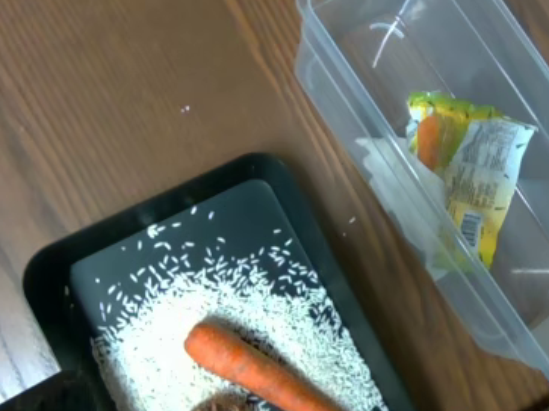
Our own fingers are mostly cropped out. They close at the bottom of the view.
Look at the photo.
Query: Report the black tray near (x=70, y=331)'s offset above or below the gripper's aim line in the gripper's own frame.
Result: 0.143 m down.
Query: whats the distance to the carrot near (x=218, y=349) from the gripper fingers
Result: ~0.253 m.
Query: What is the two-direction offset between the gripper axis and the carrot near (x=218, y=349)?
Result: 0.073 m left and 0.153 m down.
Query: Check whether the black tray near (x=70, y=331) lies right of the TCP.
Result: No.
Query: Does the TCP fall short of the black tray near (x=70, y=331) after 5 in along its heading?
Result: Yes.
